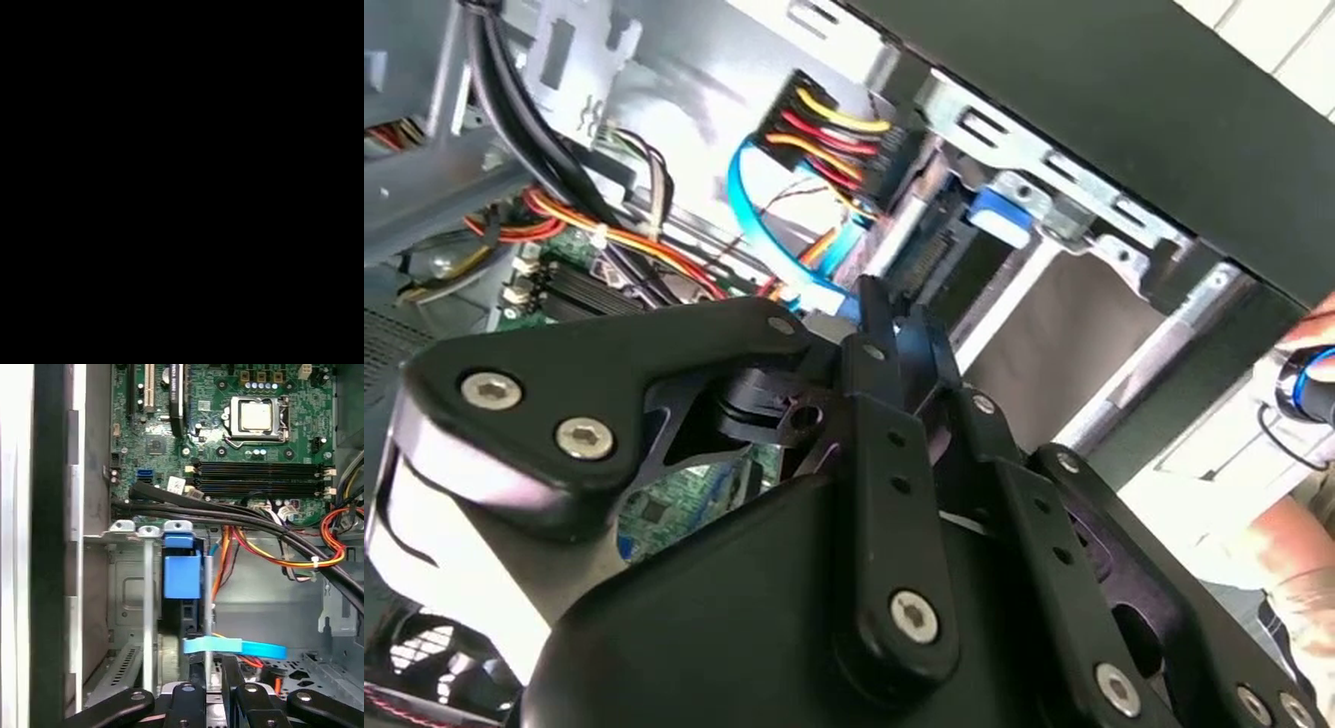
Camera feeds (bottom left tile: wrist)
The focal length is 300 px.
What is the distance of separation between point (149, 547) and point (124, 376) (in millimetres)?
240

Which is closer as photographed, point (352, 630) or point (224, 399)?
point (352, 630)

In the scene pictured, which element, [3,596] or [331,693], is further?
[3,596]

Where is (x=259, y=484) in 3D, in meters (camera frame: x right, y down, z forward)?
(0.083, -0.067, 0.320)

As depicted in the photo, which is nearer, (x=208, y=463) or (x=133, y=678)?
(x=133, y=678)

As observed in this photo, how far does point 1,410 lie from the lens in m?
0.35

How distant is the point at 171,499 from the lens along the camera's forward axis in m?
0.26

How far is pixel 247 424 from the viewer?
323 millimetres

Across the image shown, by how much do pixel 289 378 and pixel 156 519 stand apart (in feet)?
0.71

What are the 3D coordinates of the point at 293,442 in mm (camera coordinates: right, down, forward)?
(124, -115, 328)

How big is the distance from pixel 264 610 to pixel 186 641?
0.19 m

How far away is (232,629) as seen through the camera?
33.9 cm

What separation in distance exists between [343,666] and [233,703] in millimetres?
253

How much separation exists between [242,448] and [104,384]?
0.513 ft

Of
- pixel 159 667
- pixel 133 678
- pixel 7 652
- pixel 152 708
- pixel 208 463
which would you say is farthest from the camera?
pixel 7 652

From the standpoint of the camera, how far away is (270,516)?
292 mm

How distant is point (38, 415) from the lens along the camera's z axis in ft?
0.56

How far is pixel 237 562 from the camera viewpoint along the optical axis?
342mm

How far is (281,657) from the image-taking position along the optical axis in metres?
0.18

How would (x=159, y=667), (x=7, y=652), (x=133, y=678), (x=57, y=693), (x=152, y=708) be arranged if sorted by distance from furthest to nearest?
(x=7, y=652) → (x=133, y=678) → (x=159, y=667) → (x=57, y=693) → (x=152, y=708)

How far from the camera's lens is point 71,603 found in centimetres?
17.5

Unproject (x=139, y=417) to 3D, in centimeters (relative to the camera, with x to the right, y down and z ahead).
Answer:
(-4.6, -14.0, 33.0)
